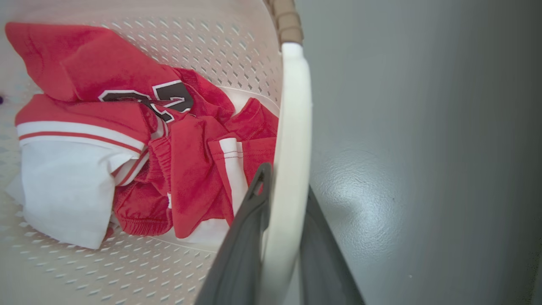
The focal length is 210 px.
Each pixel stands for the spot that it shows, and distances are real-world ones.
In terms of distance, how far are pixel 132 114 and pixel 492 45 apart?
35.2cm

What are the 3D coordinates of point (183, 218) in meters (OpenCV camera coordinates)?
(-0.082, 0.062, 0.191)

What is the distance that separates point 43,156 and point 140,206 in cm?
8.9

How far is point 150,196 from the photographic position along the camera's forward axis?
0.204 meters

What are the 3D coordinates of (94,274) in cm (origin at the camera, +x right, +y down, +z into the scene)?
(-14.9, 10.4, 16.5)

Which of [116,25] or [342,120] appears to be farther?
[342,120]

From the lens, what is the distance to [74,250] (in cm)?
18.5

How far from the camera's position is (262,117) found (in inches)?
8.23

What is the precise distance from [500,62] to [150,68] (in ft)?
1.063

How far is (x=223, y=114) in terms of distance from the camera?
208 mm

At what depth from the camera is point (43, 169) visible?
0.166 meters

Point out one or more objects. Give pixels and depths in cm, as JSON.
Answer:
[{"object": "clothes", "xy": [194, 169], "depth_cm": 18.9}]

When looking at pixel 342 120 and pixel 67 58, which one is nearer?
pixel 67 58

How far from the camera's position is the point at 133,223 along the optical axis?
7.90 inches

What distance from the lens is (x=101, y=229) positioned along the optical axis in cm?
19.2

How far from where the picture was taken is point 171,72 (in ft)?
0.605

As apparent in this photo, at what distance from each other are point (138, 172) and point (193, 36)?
13.4 centimetres
